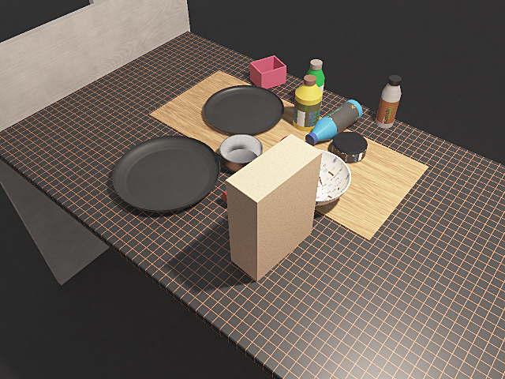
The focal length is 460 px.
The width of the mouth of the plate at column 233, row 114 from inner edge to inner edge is 0.21m.
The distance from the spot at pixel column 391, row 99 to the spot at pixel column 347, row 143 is 0.17m.
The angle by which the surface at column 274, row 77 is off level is 90 degrees.
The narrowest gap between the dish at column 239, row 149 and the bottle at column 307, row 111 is 0.14m.
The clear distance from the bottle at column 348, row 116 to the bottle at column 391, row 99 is 0.04m.
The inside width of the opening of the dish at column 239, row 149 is 0.10m.
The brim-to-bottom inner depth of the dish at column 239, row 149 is 0.04m.
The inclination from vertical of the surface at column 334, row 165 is 30 degrees.
